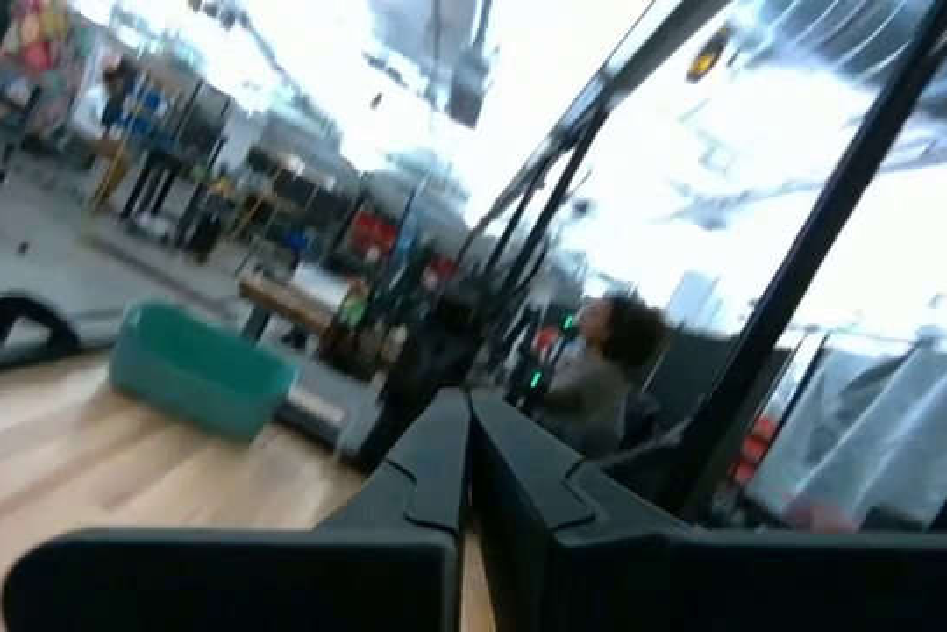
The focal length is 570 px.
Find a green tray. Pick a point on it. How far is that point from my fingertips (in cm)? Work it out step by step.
Where the fingertips would meet: at (473, 420), depth ≈ 11.0 cm
Green tray: at (178, 385), depth ≈ 62.1 cm
Ahead = object depth − fingertip depth = 62.1 − 11.0 = 51.1 cm
Right of the fingertips ≈ -27.7 cm
Down from the fingertips ≈ 5.2 cm
Distance = √(ahead² + right² + down²) = √(51.1² + (-27.7)² + 5.2²) = 58.4 cm
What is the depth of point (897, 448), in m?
2.131
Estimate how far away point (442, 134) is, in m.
5.021
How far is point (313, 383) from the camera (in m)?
1.737
